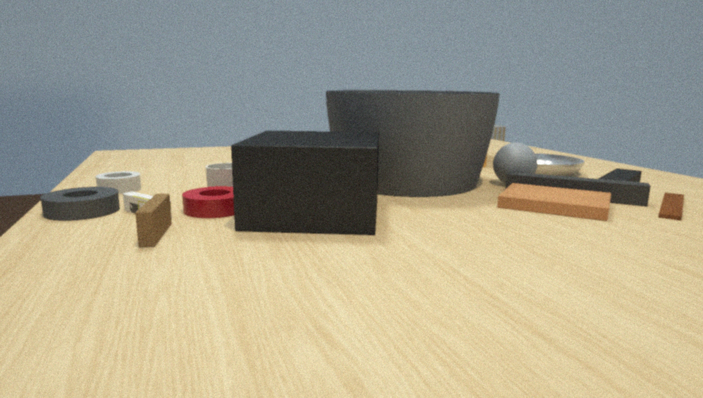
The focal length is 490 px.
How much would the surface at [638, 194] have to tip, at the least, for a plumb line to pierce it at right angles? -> ~90 degrees
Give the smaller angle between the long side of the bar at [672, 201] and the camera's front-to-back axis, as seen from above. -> ~34 degrees
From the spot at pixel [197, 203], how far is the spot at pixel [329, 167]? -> ~0.15 m
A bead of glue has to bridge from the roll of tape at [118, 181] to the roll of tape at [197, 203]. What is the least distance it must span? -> ~0.11 m
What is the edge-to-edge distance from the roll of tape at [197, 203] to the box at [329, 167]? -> ~0.01 m
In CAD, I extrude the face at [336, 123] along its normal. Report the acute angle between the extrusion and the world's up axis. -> ~81 degrees
